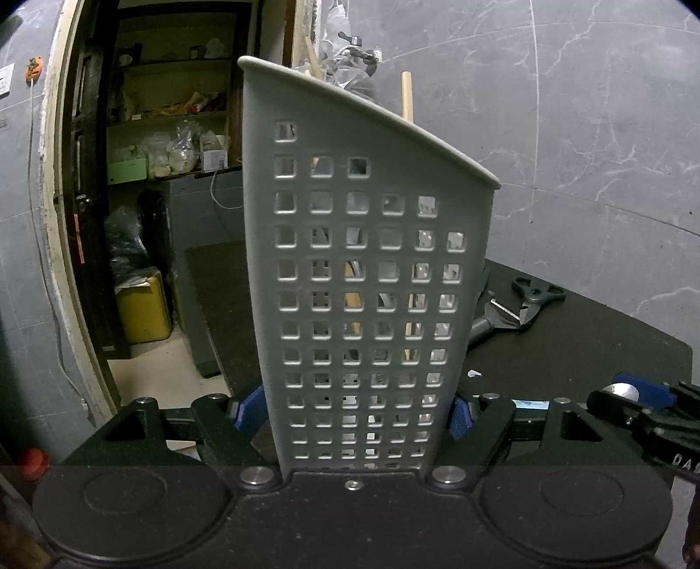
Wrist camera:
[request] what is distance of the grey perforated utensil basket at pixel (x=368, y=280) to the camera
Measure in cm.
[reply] 9.1 cm
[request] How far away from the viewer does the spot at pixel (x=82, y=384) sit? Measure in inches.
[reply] 26.9 in
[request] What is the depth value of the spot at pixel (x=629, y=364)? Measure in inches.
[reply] 9.4 in
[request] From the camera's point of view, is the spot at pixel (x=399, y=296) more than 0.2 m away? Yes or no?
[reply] no
